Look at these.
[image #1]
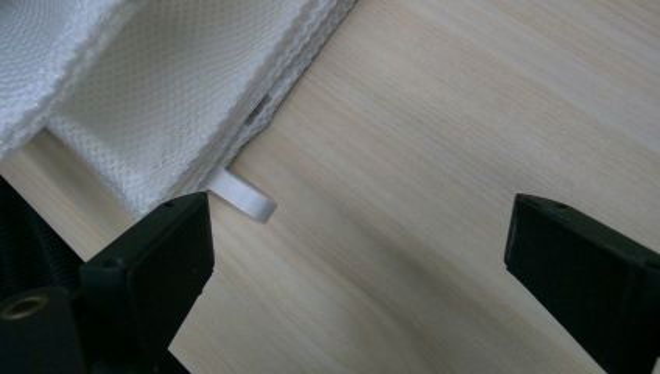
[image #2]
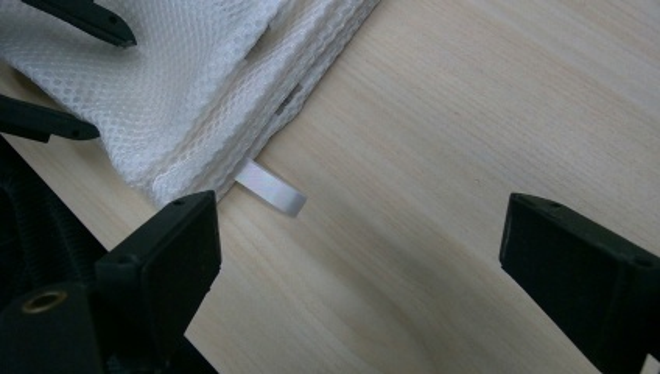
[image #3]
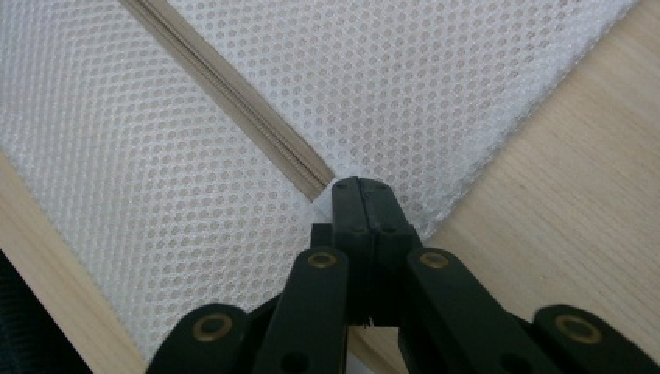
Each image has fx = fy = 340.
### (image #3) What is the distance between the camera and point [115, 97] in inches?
I'd estimate 5.0 inches.

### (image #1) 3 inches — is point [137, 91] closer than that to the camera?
No

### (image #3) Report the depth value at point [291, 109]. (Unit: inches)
It's about 4.6 inches away.

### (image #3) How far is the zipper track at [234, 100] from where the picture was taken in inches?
Maybe 4.7 inches.

